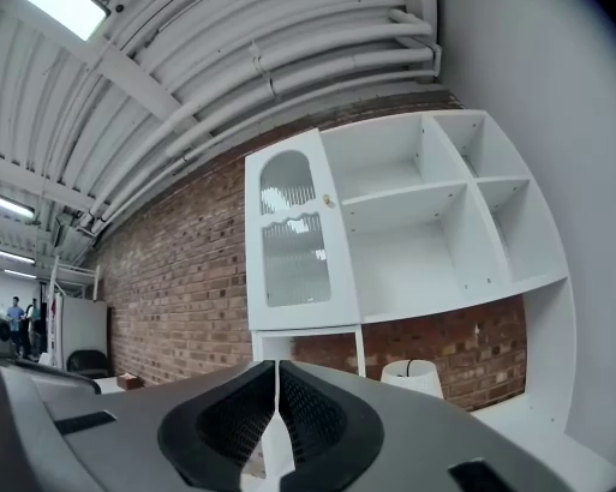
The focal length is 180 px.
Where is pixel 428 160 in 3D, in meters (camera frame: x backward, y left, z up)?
(-0.635, -0.469, 0.341)

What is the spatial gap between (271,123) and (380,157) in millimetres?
902

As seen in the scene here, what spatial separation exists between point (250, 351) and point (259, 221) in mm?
619

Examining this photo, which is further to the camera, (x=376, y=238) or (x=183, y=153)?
(x=183, y=153)

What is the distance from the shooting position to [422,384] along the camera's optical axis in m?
0.328

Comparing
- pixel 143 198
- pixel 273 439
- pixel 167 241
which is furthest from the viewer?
pixel 143 198

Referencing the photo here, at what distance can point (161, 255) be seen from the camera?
113.8 cm

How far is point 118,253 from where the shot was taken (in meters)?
1.431

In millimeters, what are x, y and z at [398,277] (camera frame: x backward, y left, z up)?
(-630, -330, -109)

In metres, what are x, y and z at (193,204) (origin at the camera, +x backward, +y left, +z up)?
(-1.194, 0.837, 0.332)

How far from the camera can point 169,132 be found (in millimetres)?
977

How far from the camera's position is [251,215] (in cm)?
57.5

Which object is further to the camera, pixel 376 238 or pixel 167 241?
pixel 167 241

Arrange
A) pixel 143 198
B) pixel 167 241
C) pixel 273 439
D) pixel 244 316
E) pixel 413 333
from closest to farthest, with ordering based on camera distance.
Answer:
1. pixel 273 439
2. pixel 413 333
3. pixel 244 316
4. pixel 167 241
5. pixel 143 198

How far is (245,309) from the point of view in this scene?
2.692 ft

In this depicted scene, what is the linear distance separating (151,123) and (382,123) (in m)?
1.801

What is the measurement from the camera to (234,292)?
2.844 feet

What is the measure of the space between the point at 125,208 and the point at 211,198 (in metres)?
1.286

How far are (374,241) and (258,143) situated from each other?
1066 mm

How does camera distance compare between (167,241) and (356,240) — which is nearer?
(356,240)

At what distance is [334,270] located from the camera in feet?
1.474

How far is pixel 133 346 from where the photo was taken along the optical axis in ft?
3.135

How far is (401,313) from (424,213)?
15.13 inches
